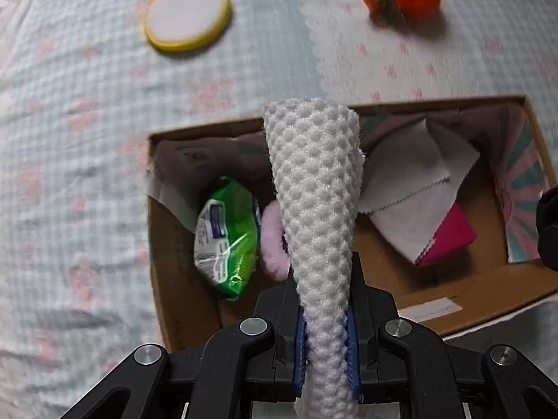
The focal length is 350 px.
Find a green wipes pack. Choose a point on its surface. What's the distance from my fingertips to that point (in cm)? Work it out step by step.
Where the fingertips would meet: pixel (326, 265), depth: about 13.1 cm
Green wipes pack: pixel (228, 231), depth: about 26.3 cm
Forward = object depth - fingertip depth = 26.3 - 13.1 = 13.2 cm
Right of the fingertips: about -7.8 cm
Down from the fingertips: about 1.0 cm
Straight-line distance = sqrt(forward^2 + right^2 + down^2) = sqrt(13.2^2 + (-7.8)^2 + 1.0^2) = 15.4 cm
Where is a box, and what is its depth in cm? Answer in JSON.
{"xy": [497, 274], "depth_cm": 28.0}
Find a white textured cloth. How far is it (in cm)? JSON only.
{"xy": [311, 135], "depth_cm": 8.5}
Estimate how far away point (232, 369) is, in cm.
6.2
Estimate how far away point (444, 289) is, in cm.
27.7
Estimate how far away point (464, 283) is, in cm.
27.9
